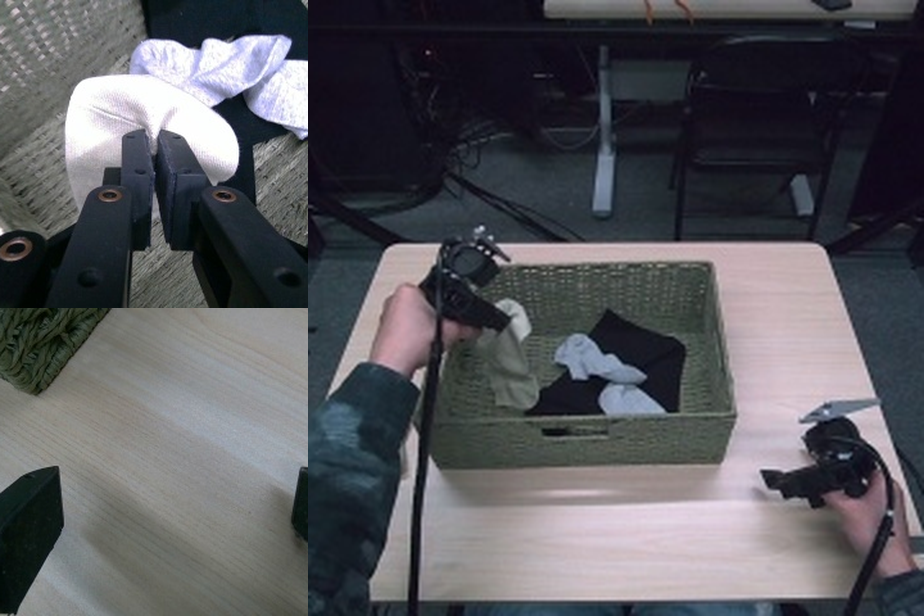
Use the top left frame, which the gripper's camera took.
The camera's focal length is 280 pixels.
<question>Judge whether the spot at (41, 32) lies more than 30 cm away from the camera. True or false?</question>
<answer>false</answer>
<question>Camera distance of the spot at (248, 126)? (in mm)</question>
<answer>255 mm</answer>
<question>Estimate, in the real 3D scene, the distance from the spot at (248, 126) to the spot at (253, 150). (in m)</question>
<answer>0.026 m</answer>
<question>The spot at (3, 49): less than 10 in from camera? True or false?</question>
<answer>true</answer>
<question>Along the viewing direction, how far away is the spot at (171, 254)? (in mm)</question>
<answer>250 mm</answer>
